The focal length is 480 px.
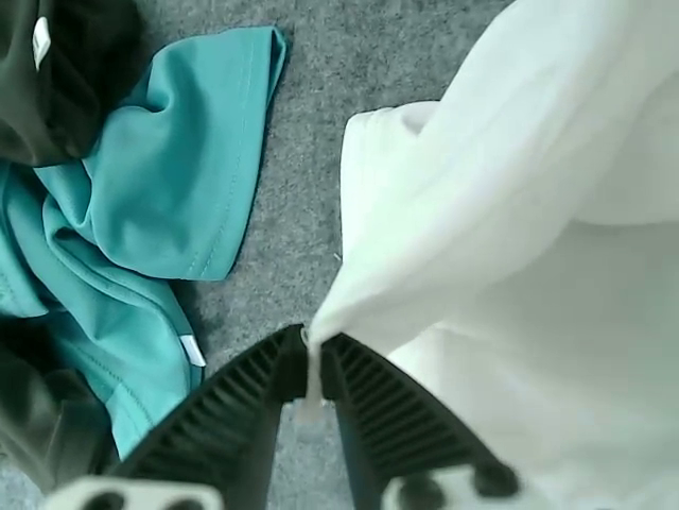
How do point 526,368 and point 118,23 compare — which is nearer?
point 526,368

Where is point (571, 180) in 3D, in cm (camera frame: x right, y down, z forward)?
(7.2, -2.4, 14.8)

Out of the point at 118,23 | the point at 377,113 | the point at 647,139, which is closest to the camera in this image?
the point at 647,139

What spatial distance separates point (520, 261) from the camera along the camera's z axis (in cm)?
15.5

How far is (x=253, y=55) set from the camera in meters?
0.201

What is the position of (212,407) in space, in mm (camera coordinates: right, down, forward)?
(-25, 30, 97)

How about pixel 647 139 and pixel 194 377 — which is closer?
pixel 647 139

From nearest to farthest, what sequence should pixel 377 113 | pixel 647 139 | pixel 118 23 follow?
pixel 647 139, pixel 377 113, pixel 118 23

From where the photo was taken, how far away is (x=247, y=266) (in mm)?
203

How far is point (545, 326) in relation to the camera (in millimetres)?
155

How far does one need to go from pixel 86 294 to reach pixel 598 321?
0.191 metres

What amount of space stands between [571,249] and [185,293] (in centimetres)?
15.5

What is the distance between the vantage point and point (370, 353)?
11.6 cm

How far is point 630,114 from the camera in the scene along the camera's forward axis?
0.144 metres

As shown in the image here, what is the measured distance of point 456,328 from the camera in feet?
0.537

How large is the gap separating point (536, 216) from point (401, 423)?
0.289 feet

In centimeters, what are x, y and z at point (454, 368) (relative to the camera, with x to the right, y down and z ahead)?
(4.0, 3.8, 16.3)

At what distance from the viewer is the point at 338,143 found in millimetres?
193

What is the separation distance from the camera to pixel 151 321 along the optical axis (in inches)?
7.83

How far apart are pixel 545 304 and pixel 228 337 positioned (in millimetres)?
125

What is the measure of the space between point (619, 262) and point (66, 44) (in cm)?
22.8

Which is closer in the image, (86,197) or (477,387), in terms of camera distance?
(477,387)

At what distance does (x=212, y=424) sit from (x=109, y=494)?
0.078 feet
